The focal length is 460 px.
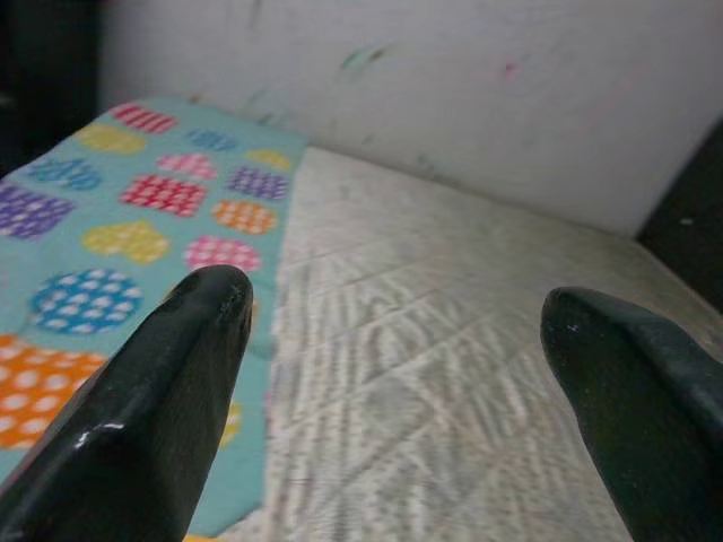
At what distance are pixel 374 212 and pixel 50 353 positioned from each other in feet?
2.45

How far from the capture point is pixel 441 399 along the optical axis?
2.152 ft

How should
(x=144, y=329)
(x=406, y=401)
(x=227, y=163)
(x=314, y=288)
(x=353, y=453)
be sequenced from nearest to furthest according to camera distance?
(x=144, y=329), (x=353, y=453), (x=406, y=401), (x=314, y=288), (x=227, y=163)

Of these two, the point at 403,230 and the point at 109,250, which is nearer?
the point at 109,250

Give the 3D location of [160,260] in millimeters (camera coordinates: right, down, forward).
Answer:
(-320, -19, 719)

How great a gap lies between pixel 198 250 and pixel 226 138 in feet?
1.72

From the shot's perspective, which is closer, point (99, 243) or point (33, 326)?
point (33, 326)

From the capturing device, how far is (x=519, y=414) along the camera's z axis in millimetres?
679

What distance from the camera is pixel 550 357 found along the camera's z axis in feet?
0.32

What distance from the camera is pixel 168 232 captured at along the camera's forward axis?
78.4 cm

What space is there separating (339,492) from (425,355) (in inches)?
11.24

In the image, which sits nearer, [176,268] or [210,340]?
[210,340]

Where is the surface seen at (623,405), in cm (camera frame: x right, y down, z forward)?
(4.1, 2.1, 7.4)

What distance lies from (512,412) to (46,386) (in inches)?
23.19

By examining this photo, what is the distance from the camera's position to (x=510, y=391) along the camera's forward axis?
2.356 feet

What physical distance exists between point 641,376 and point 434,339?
2.326 feet

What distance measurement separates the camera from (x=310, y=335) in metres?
0.68

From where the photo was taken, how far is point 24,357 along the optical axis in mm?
504

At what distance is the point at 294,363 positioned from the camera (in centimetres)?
62.5

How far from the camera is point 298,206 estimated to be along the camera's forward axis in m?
1.02

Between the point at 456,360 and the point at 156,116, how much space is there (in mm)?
944

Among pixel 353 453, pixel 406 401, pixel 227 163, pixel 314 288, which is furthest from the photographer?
pixel 227 163

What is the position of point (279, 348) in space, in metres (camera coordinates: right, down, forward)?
(-0.119, 0.106, 0.641)
